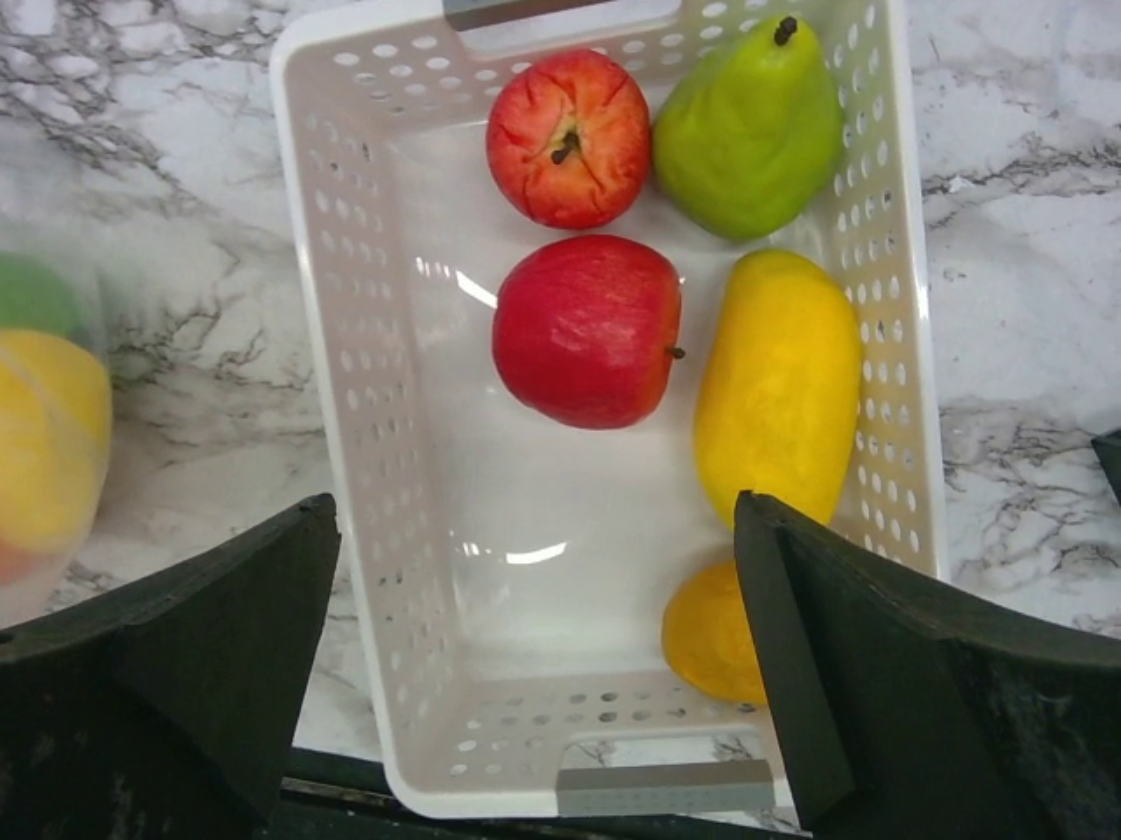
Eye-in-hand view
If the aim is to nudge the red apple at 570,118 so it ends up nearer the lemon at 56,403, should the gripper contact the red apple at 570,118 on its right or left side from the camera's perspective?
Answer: Right.
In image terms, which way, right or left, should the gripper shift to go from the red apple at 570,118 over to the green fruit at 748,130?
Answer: Right.
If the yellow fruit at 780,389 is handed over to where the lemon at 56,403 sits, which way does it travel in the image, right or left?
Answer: Left.
